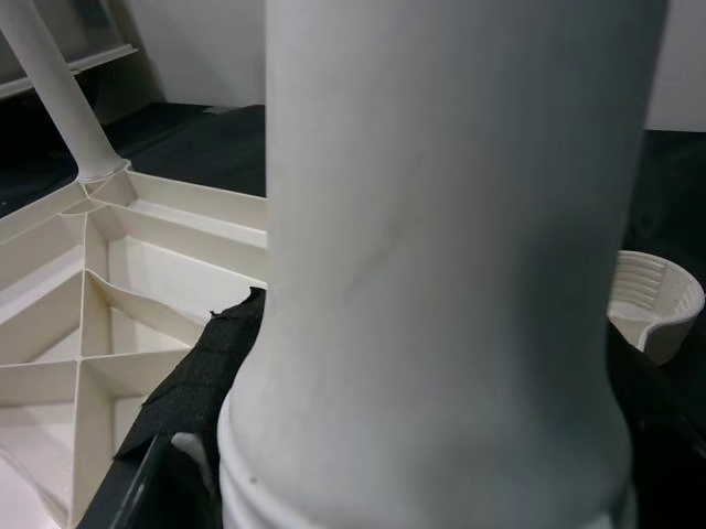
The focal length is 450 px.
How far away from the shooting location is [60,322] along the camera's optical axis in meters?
0.301

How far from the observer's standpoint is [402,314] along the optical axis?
5.4cm

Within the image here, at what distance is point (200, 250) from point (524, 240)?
0.330 m

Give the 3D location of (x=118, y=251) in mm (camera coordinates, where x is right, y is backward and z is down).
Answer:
(-199, -375, -12)

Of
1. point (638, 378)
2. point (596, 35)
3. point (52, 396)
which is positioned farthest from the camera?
point (52, 396)

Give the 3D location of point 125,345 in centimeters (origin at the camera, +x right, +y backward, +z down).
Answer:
(-14.6, -28.4, 5.0)

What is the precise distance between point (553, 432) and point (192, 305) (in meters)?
0.280

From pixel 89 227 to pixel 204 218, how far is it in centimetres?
9.6

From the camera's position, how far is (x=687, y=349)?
0.224 m

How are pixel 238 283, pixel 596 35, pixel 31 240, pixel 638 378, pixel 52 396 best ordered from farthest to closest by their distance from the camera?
pixel 31 240, pixel 238 283, pixel 52 396, pixel 638 378, pixel 596 35

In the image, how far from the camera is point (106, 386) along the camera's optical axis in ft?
0.804

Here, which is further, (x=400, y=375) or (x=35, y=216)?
(x=35, y=216)

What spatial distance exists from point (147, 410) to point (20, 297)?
37.0 cm

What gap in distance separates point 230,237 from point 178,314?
2.90 inches

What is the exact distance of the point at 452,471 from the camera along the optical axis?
0.057 m

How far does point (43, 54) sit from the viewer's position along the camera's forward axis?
0.392 meters

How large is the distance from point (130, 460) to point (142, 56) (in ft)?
2.750

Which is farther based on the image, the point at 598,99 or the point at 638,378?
the point at 638,378

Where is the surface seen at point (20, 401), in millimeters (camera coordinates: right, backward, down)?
(-190, -255, 76)

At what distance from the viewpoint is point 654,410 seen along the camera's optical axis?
0.068 metres

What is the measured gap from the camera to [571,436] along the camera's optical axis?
6.2 cm

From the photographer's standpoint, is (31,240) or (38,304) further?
(31,240)

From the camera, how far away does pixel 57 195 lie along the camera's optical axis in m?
0.425
